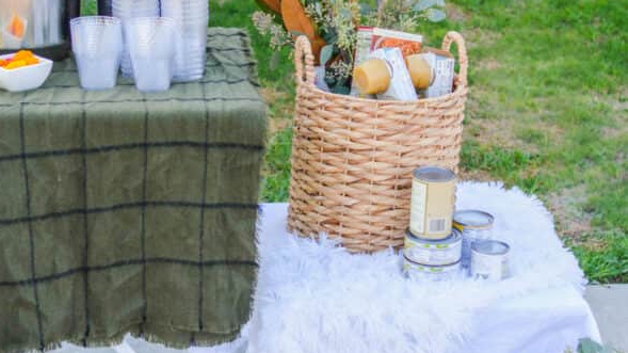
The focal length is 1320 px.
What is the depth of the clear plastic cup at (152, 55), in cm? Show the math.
Edge pixels: (150, 17), (150, 92)
True size: about 14.7 cm
Size in the image = 92 - 17 = 75 px
Distance = focal length * true size / size in the image = 1320 * 14.7 / 75 = 258.7 cm
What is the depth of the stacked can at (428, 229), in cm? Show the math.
Edge pixels: (438, 167), (430, 276)
True size: about 21.9 cm
Size in the image = sqrt((438 - 430)^2 + (276 - 167)^2) = 109 px
Distance = focal length * true size / size in the image = 1320 * 21.9 / 109 = 265.2 cm
